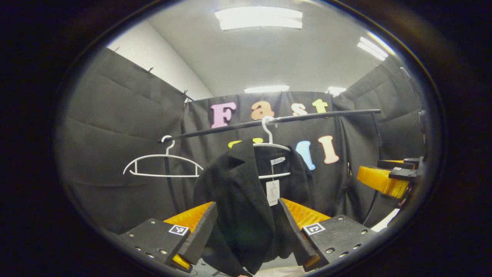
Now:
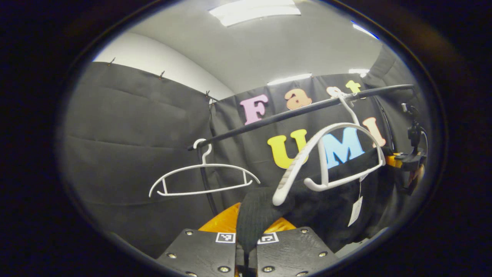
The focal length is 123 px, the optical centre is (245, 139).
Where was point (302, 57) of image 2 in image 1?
[284, 71]
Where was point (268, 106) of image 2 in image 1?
[235, 113]
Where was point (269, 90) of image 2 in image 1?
[239, 98]
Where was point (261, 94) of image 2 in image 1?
[231, 101]
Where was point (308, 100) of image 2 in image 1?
[271, 113]
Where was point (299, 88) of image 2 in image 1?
[266, 101]
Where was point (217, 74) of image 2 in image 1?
[200, 74]
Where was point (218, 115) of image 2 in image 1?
[190, 114]
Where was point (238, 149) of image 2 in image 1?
[202, 147]
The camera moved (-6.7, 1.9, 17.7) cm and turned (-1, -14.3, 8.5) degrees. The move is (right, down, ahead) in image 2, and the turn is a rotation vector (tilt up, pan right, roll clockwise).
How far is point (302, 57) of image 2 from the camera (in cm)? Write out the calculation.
Match in image 1: (284, 71)
Lens distortion: too large to triangulate
Estimated depth ≈ 182.5 cm
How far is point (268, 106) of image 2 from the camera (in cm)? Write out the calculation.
Match in image 1: (235, 113)
Lens distortion: too large to triangulate
Estimated depth ≈ 127.9 cm
